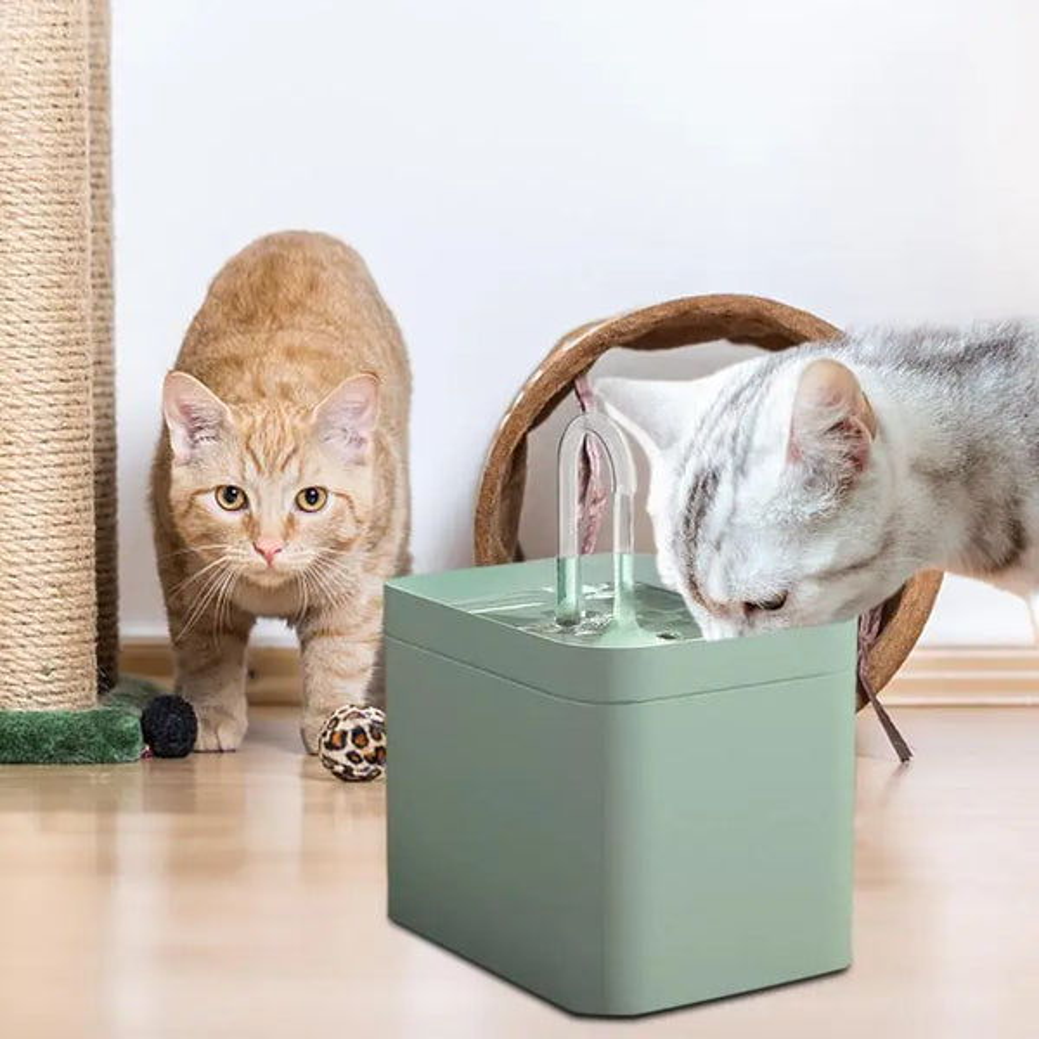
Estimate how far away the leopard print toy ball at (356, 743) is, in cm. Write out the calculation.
Opposite edges: (351, 705), (351, 782)
Physical size ≈ 8.8 cm
Size in pixels = 782 − 705 = 77 px
Focal length ≈ 1980 px
Distance from the camera = focal length × physical size / size in pixels = 1980 × 8.8 / 77 = 226.3 cm
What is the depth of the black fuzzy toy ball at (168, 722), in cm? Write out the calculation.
Opposite edges: (168, 693), (168, 759)
Physical size ≈ 7.8 cm
Size in pixels = 759 − 693 = 66 px
Distance from the camera = focal length × physical size / size in pixels = 1980 × 7.8 / 66 = 234.0 cm
